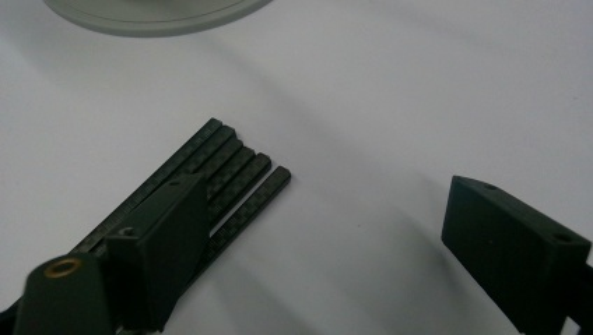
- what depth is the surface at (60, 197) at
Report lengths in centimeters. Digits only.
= 11.4
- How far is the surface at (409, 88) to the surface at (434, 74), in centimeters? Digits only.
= 1.6
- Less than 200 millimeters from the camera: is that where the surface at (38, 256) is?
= Yep.
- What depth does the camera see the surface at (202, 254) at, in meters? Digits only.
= 0.103
